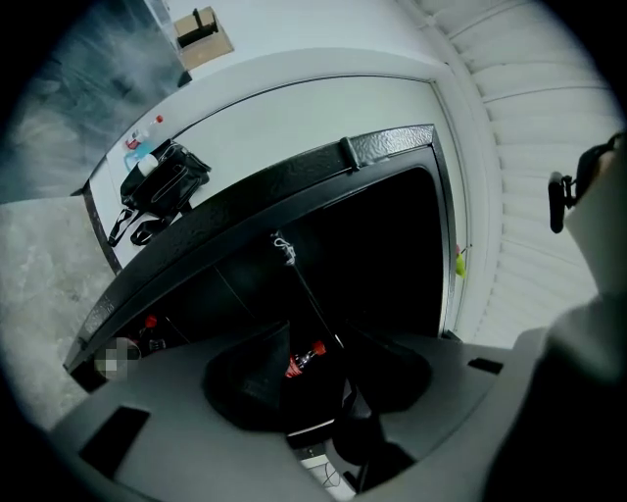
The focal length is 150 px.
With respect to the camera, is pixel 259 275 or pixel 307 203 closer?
pixel 307 203

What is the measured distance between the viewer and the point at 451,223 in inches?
5.07

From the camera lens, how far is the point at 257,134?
585 millimetres

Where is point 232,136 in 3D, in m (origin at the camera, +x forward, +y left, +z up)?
(0.558, 0.406, 0.552)

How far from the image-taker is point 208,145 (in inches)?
21.14

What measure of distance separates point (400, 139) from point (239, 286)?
44.6 centimetres

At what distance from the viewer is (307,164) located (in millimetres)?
79

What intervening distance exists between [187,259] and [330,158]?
107 millimetres

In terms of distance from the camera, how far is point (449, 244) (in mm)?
136

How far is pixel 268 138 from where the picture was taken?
60.3 cm

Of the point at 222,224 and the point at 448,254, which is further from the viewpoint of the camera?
the point at 448,254

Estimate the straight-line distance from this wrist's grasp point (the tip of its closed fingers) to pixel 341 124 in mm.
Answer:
943

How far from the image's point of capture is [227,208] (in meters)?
0.07

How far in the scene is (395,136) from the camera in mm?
89

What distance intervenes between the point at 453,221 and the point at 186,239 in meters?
0.24

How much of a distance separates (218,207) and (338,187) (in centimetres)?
7.2

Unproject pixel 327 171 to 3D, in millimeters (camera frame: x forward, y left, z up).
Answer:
(83, -7, 48)

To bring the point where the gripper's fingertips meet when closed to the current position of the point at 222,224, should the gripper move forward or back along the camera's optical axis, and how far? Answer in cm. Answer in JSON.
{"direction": "back", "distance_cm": 3.5}

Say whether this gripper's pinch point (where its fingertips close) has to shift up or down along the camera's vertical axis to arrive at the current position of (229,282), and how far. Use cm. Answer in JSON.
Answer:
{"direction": "down", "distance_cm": 3.8}

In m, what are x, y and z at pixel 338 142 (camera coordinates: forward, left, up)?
(0.081, -0.014, 0.068)

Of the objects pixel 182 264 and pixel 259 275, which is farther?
pixel 259 275

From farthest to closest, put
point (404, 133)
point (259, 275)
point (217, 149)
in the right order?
1. point (217, 149)
2. point (259, 275)
3. point (404, 133)

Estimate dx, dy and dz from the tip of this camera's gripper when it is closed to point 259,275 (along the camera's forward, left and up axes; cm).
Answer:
(27.8, 16.5, -1.6)

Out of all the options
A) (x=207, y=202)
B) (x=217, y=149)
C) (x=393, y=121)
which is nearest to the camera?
(x=207, y=202)

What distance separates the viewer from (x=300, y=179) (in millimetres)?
81

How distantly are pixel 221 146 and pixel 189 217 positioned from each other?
2.578 ft

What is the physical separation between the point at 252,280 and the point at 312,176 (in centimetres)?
37.5
